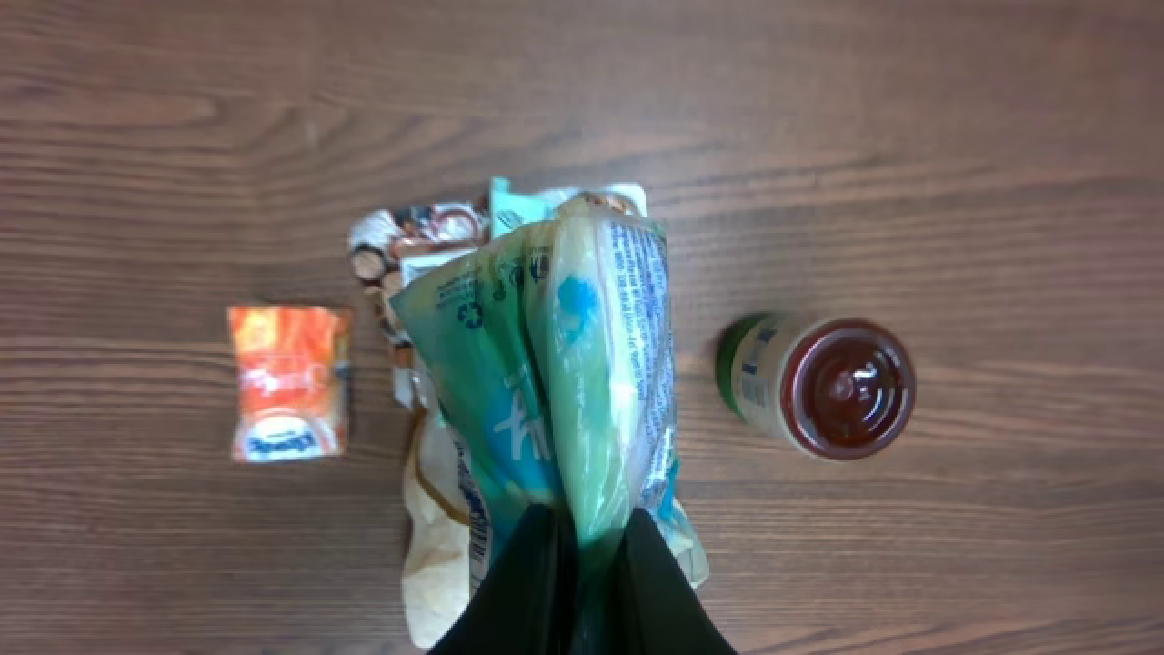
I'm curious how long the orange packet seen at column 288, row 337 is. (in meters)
0.073
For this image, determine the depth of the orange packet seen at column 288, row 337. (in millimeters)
275
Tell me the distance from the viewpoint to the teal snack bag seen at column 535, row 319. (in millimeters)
95
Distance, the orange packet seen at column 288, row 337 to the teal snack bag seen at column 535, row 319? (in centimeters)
22.3
